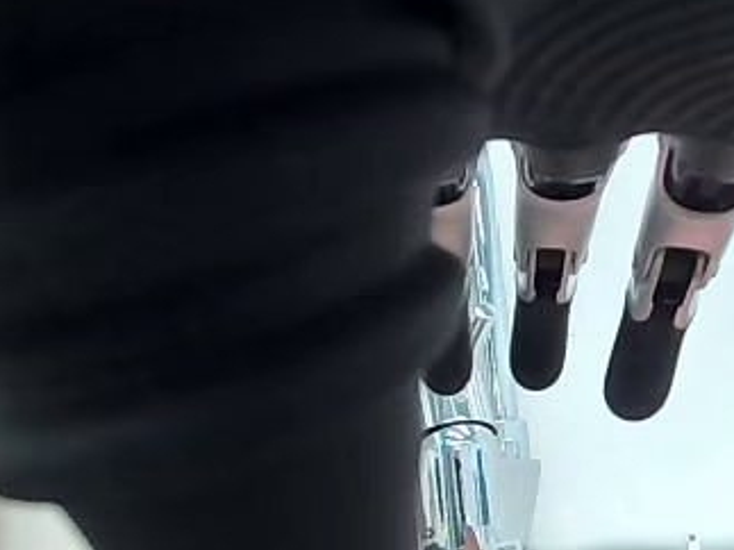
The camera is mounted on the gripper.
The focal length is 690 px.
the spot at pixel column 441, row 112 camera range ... 6 cm
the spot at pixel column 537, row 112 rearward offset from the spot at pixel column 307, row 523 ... 2 cm
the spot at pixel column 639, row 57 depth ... 7 cm
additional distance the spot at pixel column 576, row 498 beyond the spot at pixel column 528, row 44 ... 32 cm
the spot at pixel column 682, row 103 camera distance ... 8 cm
